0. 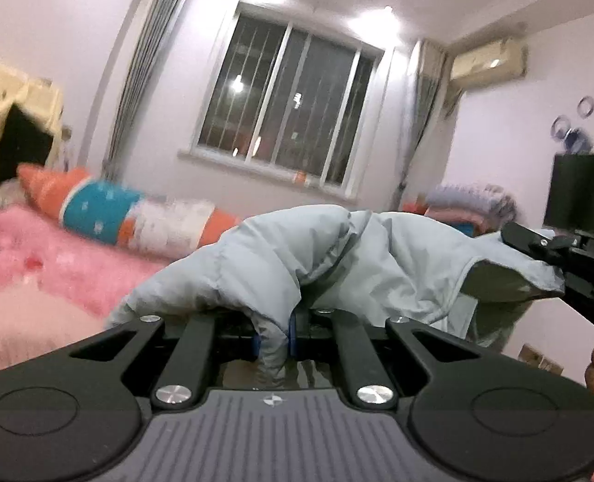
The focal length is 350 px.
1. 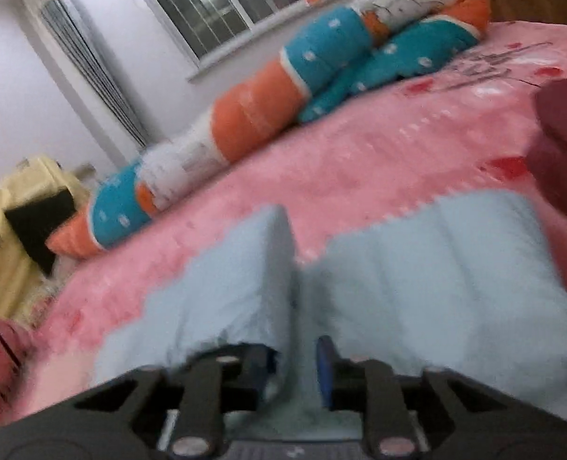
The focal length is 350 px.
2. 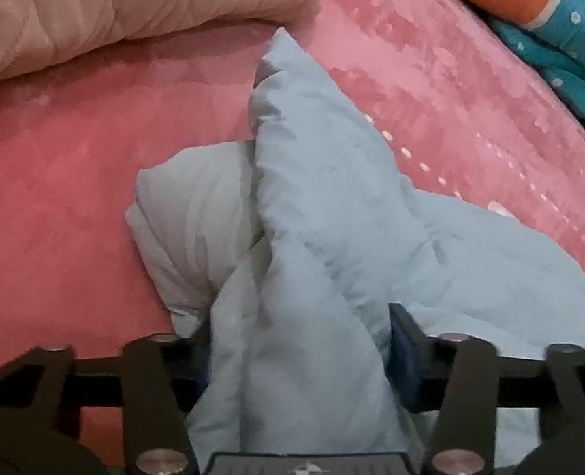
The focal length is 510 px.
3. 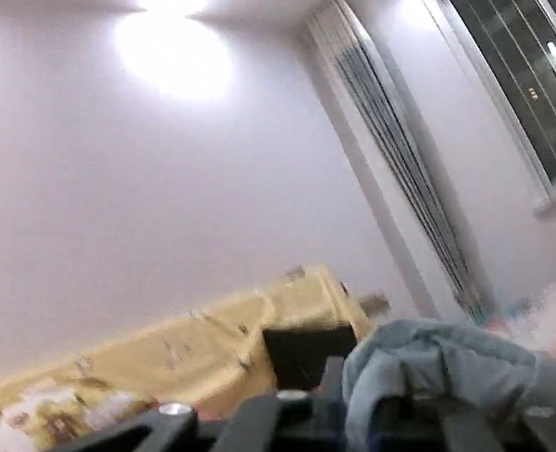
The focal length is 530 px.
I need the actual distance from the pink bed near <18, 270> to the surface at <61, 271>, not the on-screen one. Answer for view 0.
approx. 0.17 metres

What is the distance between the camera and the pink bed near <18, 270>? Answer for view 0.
approx. 0.44 metres

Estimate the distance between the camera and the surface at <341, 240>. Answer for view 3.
approx. 2.43 metres

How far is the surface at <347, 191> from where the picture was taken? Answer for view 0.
approx. 2.57 metres

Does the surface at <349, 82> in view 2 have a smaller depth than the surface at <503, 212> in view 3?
yes

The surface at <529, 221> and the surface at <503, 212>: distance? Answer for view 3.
approx. 0.14 metres

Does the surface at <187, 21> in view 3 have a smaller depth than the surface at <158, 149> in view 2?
no

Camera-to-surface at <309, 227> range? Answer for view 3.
approx. 2.32 metres

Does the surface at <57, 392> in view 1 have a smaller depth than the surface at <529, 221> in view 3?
yes

